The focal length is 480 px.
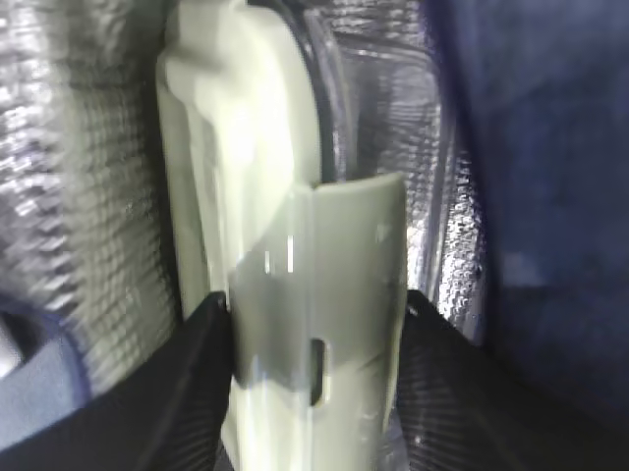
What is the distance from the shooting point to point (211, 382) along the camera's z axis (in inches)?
3.59

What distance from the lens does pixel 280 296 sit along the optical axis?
0.315ft

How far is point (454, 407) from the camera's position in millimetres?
73

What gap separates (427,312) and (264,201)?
41 mm

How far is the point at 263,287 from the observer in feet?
0.320

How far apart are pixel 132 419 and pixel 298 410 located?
0.144ft

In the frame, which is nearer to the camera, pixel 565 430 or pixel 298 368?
pixel 565 430

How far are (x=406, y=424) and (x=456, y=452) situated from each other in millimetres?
34

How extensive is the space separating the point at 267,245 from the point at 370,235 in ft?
0.066

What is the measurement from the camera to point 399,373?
108 millimetres

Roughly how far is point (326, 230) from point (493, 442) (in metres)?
0.044

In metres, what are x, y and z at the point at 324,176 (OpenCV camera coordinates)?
(0.002, -0.008, 0.093)

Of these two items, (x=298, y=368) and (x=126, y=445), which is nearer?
(x=126, y=445)

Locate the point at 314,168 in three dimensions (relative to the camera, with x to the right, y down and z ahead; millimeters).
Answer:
(0, -9, 92)

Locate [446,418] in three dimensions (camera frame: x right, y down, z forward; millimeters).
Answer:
(20, 32, 76)

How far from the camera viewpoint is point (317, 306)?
0.094 m

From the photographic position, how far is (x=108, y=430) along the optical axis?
0.064 m

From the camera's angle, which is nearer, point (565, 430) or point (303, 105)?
point (565, 430)

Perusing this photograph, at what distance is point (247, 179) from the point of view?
9.6cm

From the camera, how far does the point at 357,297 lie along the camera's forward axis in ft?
0.313

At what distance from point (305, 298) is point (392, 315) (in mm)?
21
